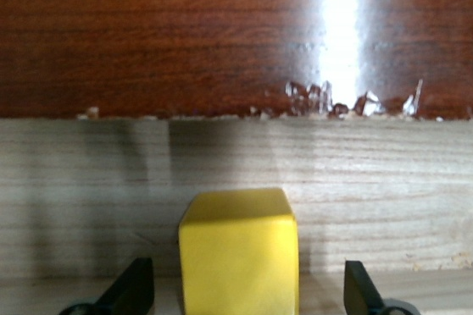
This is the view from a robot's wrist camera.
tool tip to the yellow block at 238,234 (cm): 4
